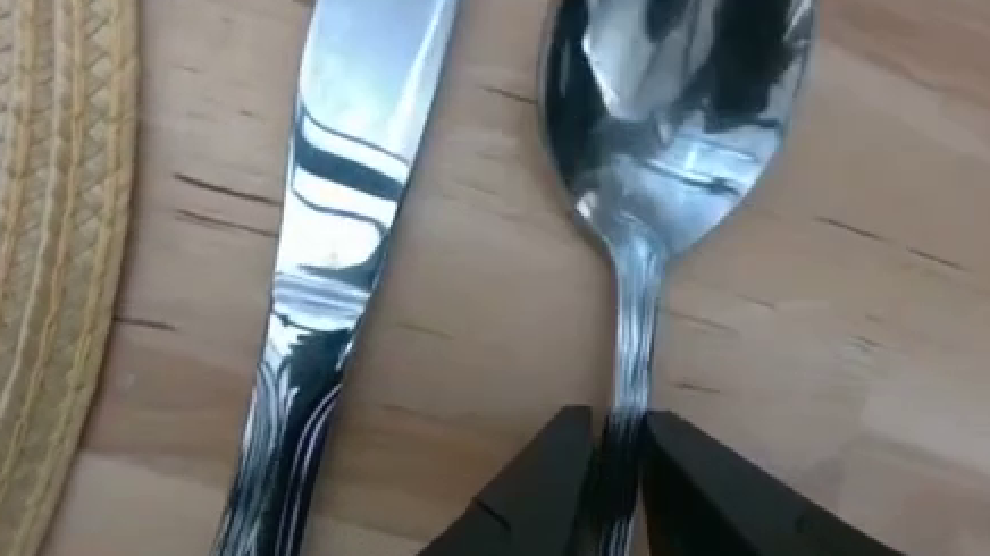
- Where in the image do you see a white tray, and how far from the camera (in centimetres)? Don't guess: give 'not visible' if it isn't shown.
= not visible
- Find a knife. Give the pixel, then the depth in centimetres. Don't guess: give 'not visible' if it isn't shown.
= <346, 194>, 10.0 centimetres
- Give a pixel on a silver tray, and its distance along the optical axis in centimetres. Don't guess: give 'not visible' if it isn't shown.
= not visible
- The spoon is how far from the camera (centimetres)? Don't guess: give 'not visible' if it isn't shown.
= 10.5
